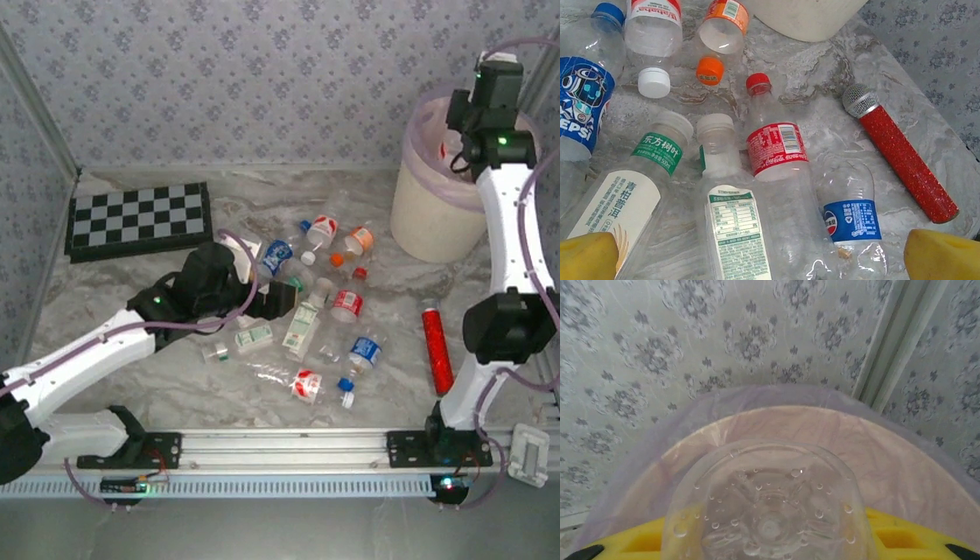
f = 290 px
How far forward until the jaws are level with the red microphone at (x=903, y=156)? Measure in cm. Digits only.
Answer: 29.2
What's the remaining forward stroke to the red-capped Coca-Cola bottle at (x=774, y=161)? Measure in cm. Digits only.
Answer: 18.7
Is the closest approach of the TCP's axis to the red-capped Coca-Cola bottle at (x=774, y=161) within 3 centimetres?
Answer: no
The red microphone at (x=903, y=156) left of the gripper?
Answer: no
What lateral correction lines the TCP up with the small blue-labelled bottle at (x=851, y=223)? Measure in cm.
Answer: 9.7 to the right
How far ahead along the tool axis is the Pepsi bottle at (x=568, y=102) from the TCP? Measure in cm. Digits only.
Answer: 15.3
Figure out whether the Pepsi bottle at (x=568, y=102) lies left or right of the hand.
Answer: left
